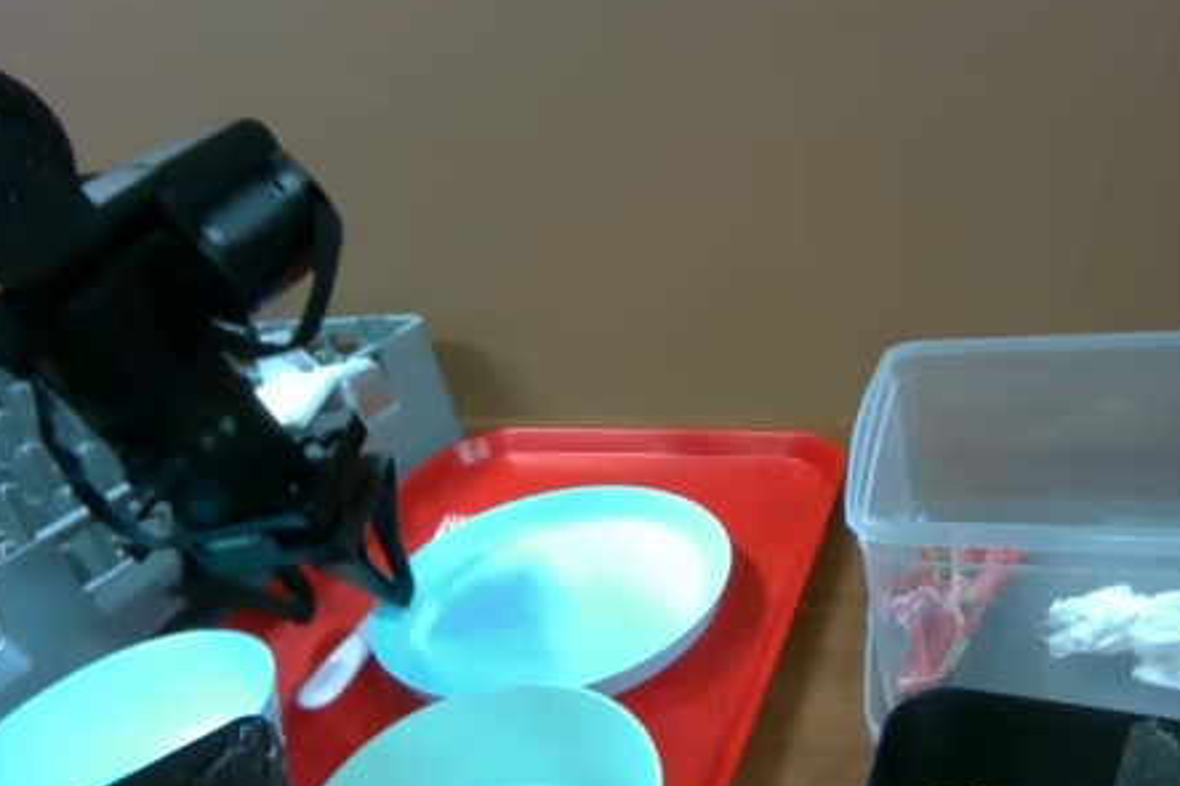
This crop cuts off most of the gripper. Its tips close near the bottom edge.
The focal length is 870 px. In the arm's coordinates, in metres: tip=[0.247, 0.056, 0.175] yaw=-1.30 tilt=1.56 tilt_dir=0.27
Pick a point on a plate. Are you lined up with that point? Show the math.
Plate: at (576, 582)
Going straight down, the gripper lands: below the image
Gap right in the image ≈ -0.093 m
Gap up in the image ≈ 0.323 m
Image right, in the arm's axes = (cos(yaw), sin(yaw)) = (cos(-1.30), sin(-1.30)) = (0.267, -0.964)
Image up, in the arm's axes = (-sin(yaw), cos(yaw)) = (0.964, 0.267)
Move = gap right × image right + gap up × image up = -0.093 × (0.267, -0.964) + 0.323 × (0.964, 0.267) = (0.287, 0.176) m
Goal = tip + move = (0.247, 0.056) + (0.287, 0.176) = (0.534, 0.232) m
Distance to move = √(0.287² + 0.176²) = 0.337 m
Lined up (within 0.02 m)? 0.337 ≥ 0.02, so no
